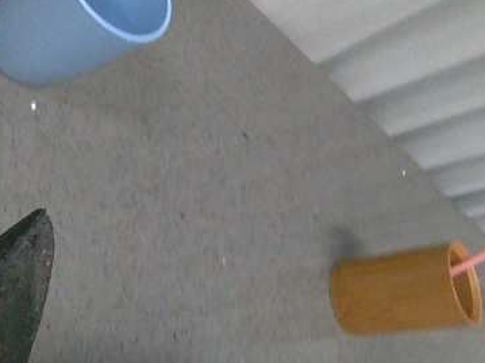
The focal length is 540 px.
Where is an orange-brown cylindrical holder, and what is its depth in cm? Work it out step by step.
Position in the image: (396, 293)
Edges: (332, 307), (477, 280)
Apparent span = sqrt((477 - 332)^2 + (307 - 280)^2) = 147 px
Physical span ≈ 14.4 cm
Depth = focal length * physical span / apparent span = 540 * 14.4 / 147 = 52.9 cm
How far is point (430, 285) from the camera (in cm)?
49.4
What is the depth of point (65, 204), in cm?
34.7
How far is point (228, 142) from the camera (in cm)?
50.9
